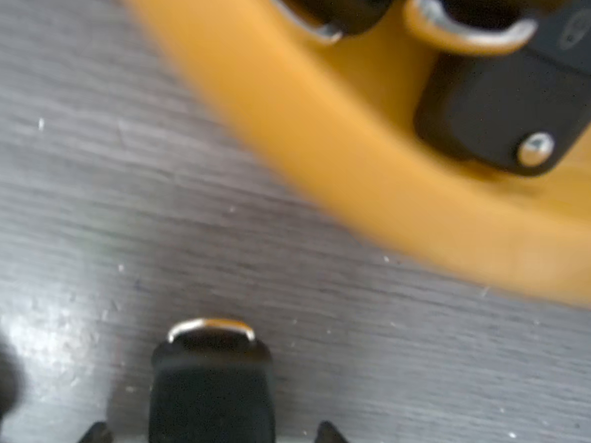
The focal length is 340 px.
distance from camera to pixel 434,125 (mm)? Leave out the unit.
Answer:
83
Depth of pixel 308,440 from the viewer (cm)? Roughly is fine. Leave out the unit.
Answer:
10
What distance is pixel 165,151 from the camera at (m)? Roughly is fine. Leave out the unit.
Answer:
0.08
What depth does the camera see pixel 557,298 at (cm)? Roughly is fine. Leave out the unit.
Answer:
12
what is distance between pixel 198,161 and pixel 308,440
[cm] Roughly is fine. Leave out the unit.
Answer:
8
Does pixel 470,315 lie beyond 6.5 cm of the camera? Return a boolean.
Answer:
True
